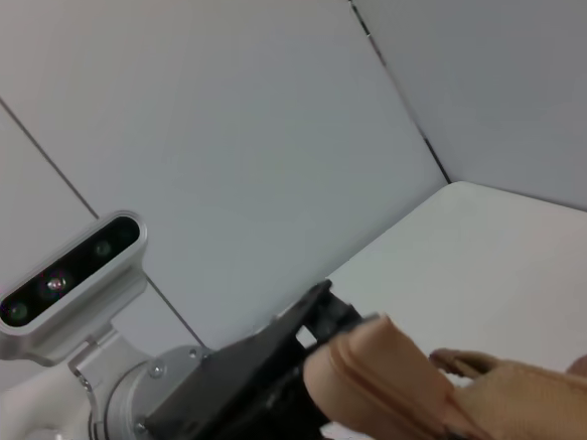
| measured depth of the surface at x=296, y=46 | 74.5 centimeters |
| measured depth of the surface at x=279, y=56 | 74.1 centimeters |
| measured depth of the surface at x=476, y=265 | 64.5 centimeters |
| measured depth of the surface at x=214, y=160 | 74.8 centimeters |
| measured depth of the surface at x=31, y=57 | 66.3 centimeters |
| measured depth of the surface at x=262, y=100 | 74.8 centimeters |
